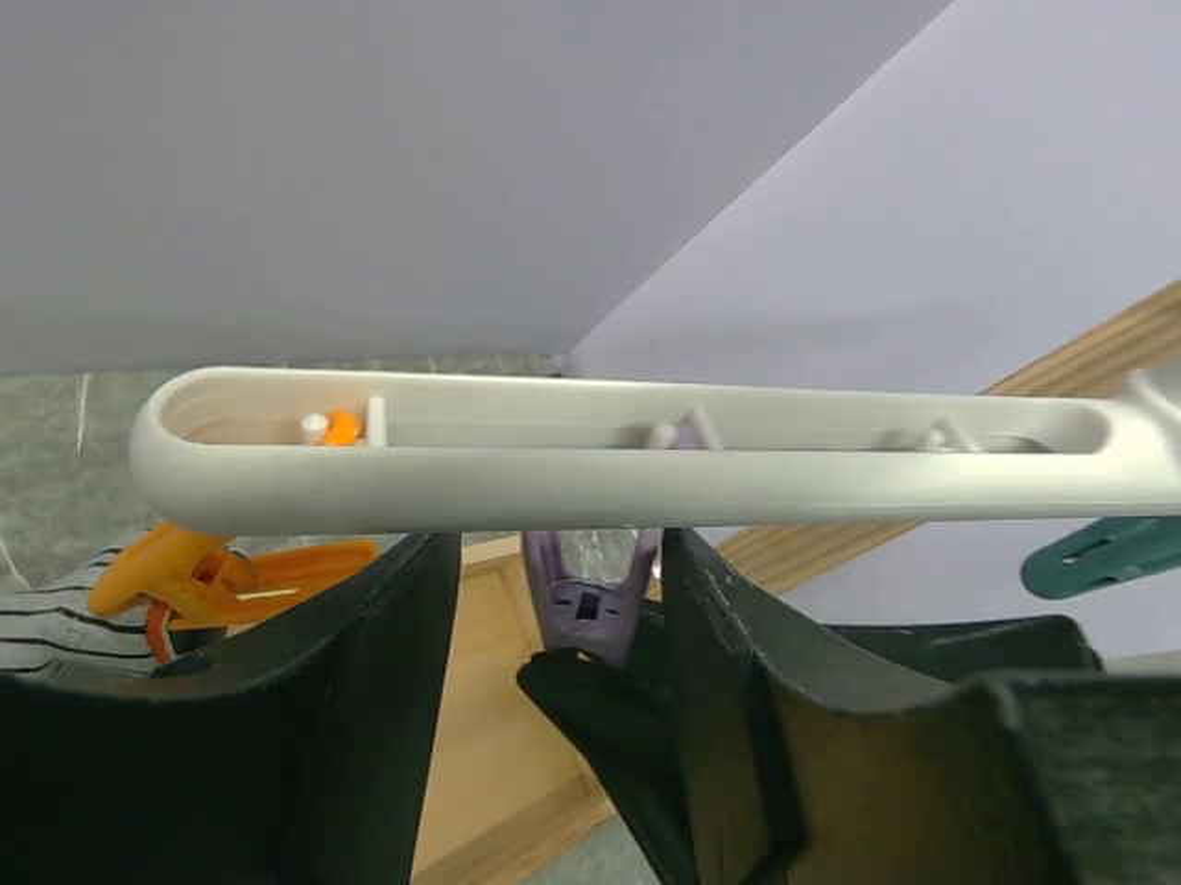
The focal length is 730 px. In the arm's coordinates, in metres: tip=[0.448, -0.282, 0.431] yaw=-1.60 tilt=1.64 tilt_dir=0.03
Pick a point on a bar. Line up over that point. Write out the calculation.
Bar: pixel (646, 461)
Going straight down, the gripper lands at: (559, 532)
Error right in the image ≈ -0.013 m, ignoring height (the point only appears right of the landing spot because of the viewpoint)
Error up in the image ≈ -0.017 m, ignoring height (the point only appears above the landing spot because of the viewpoint)
Image right, in the arm's axes = (cos(yaw), sin(yaw)) = (cos(-1.60), sin(-1.60)) = (-0.029, -1.000)
Image up, in the arm's axes = (-sin(yaw), cos(yaw)) = (1.000, -0.029)
Move = error right × image right + error up × image up = -0.013 × (-0.029, -1.000) + (-0.017) × (1.000, -0.029) = (-0.017, 0.013) m
Goal = tip + move = (0.448, -0.282) + (-0.017, 0.013) = (0.431, -0.269) m
Length of the move = √((-0.017)² + 0.013²) = 0.021 m
Lined up before the move (within 0.02 m)? 0.021 ≥ 0.02, so no
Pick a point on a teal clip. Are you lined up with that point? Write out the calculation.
Teal clip: pixel (1108, 554)
Going straight down, the gripper lands at: (559, 532)
Error right in the image ≈ 0.145 m
Error up in the image ≈ 0.029 m, ignoring height (the point only appears below the landing spot because of the viewpoint)
Image right, in the arm's axes = (cos(yaw), sin(yaw)) = (cos(-1.60), sin(-1.60)) = (-0.029, -1.000)
Image up, in the arm's axes = (-sin(yaw), cos(yaw)) = (1.000, -0.029)
Move = error right × image right + error up × image up = 0.145 × (-0.029, -1.000) + 0.029 × (1.000, -0.029) = (0.025, -0.146) m
Goal = tip + move = (0.448, -0.282) + (0.025, -0.146) = (0.473, -0.428) m
Length of the move = √(0.025² + (-0.146)²) = 0.148 m
Lined up (within 0.02 m)? 0.148 ≥ 0.02, so no
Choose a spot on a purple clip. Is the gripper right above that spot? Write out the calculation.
Purple clip: pixel (587, 590)
Going straight down, the gripper lands at: (559, 532)
Error right in the image ≈ 0.016 m
Error up in the image ≈ -0.003 m
Image right, in the arm's axes = (cos(yaw), sin(yaw)) = (cos(-1.60), sin(-1.60)) = (-0.029, -1.000)
Image up, in the arm's axes = (-sin(yaw), cos(yaw)) = (1.000, -0.029)
Move = error right × image right + error up × image up = 0.016 × (-0.029, -1.000) + (-0.003) × (1.000, -0.029) = (-0.003, -0.016) m
Goal = tip + move = (0.448, -0.282) + (-0.003, -0.016) = (0.445, -0.298) m
Length of the move = √((-0.003)² + (-0.016)²) = 0.016 m
Lined up (within 0.02 m)? 0.016 < 0.02, so yes
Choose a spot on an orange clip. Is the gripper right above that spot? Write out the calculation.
Orange clip: pixel (203, 572)
Going straight down, the gripper lands at: (559, 532)
Error right in the image ≈ -0.055 m
Error up in the image ≈ -0.019 m
Image right, in the arm's axes = (cos(yaw), sin(yaw)) = (cos(-1.60), sin(-1.60)) = (-0.029, -1.000)
Image up, in the arm's axes = (-sin(yaw), cos(yaw)) = (1.000, -0.029)
Move = error right × image right + error up × image up = -0.055 × (-0.029, -1.000) + (-0.019) × (1.000, -0.029) = (-0.017, 0.056) m
Goal = tip + move = (0.448, -0.282) + (-0.017, 0.056) = (0.431, -0.226) m
Length of the move = √((-0.017)² + 0.056²) = 0.059 m
Lined up (within 0.02 m)? 0.059 ≥ 0.02, so no
